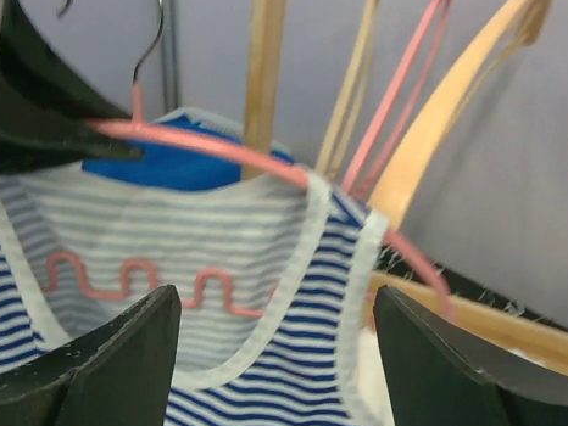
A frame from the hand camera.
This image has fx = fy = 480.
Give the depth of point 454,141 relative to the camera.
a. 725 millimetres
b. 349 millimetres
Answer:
a. 725 millimetres
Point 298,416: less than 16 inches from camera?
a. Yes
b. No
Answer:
a. Yes
